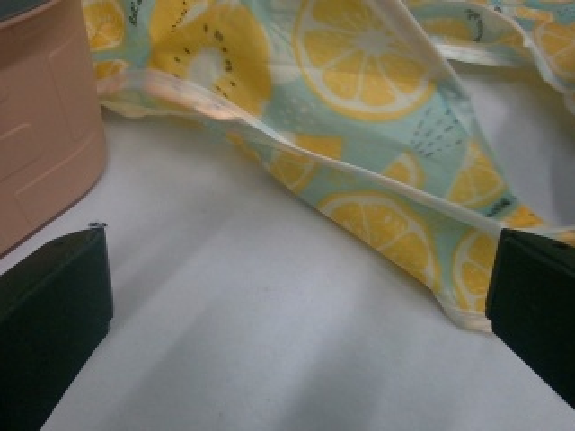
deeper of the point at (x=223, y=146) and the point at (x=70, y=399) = The point at (x=223, y=146)
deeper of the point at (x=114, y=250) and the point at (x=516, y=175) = The point at (x=516, y=175)
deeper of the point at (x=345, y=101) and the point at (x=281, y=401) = The point at (x=345, y=101)
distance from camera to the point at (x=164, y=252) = 14.0cm
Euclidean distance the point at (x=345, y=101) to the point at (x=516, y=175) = 10.7cm
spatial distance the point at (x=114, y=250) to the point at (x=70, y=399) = 5.0cm
